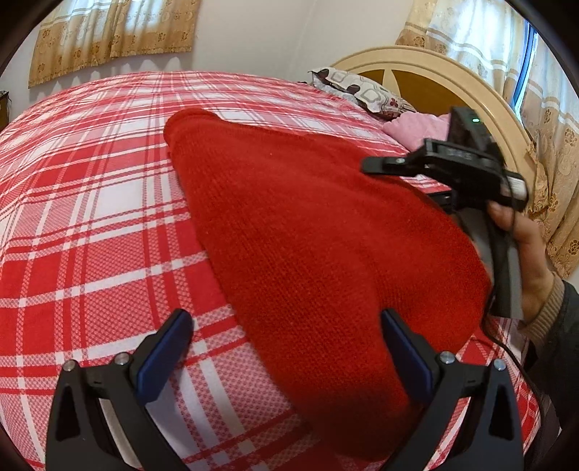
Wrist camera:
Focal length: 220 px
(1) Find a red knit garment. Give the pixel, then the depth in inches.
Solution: column 308, row 236, 4.1 inches
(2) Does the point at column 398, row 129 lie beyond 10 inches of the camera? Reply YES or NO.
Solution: YES
